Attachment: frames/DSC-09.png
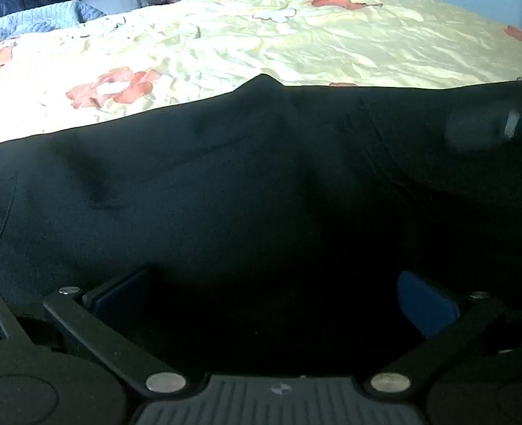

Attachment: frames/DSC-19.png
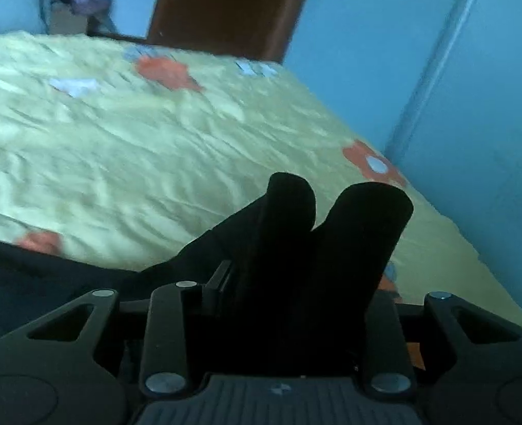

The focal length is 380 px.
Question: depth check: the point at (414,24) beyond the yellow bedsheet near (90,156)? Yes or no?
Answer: Yes

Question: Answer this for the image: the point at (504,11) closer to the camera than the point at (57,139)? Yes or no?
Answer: No

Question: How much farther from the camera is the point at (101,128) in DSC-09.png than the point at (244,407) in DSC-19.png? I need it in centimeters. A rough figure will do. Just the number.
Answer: 16

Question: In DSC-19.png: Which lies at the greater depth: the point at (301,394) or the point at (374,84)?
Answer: point at (374,84)

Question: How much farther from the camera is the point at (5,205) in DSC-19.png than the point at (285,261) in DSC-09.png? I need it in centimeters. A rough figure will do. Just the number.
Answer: 10

